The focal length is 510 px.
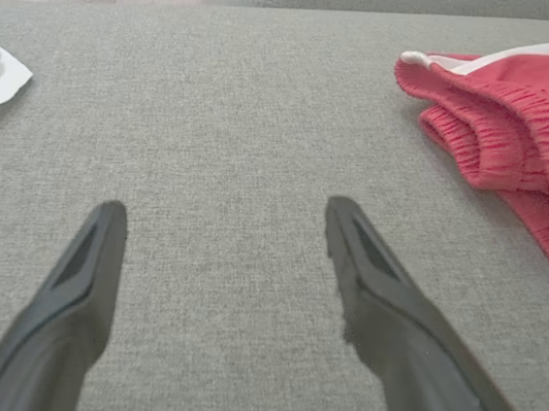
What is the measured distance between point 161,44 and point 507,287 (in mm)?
240

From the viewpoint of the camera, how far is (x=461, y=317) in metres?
0.195

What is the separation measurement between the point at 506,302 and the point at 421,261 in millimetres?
33

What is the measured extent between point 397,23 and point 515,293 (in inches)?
9.80

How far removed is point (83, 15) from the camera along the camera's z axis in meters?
0.342

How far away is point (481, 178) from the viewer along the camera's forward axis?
9.02 inches

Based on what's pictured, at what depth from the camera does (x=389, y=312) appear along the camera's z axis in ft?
0.259

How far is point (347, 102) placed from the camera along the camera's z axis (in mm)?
283

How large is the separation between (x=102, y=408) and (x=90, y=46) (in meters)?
0.232

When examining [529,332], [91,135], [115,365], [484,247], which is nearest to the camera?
[115,365]

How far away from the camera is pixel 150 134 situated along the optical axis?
24.6 cm

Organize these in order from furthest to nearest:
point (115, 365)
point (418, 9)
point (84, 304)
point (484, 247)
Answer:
point (418, 9) → point (484, 247) → point (115, 365) → point (84, 304)

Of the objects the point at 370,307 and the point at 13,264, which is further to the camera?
the point at 13,264

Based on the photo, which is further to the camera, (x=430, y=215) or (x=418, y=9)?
(x=418, y=9)

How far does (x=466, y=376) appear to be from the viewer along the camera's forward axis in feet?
0.226

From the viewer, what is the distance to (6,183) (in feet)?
0.698

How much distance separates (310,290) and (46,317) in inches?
5.13

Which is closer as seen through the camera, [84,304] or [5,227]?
[84,304]

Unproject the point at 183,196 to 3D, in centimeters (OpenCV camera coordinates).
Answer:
(-4.0, -0.4, 21.9)

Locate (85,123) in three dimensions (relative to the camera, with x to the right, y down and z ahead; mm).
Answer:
(-97, -42, 248)

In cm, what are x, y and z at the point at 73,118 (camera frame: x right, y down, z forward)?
(-10.4, -4.5, 25.0)

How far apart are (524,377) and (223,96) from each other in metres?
0.189

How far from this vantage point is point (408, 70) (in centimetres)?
26.3
